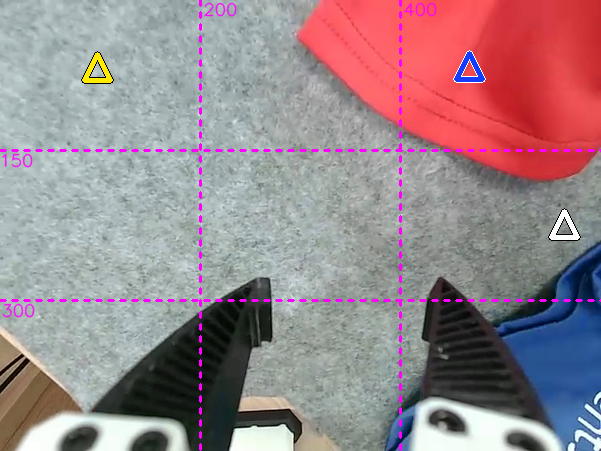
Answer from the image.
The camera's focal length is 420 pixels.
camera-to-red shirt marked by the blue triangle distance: 0.171 metres
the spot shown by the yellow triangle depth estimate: 0.181 metres
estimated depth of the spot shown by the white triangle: 0.202 metres
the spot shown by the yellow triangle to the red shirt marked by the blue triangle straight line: 0.155 metres
